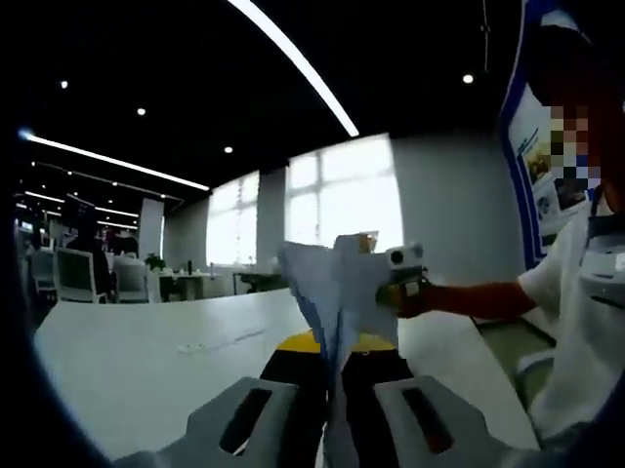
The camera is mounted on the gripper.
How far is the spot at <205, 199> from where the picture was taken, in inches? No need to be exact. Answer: Around 175 in
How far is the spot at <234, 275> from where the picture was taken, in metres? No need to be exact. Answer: Around 2.96 m
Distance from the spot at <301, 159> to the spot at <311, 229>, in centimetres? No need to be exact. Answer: Around 123 cm
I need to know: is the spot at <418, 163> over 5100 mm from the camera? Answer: No
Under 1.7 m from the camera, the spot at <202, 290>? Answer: No
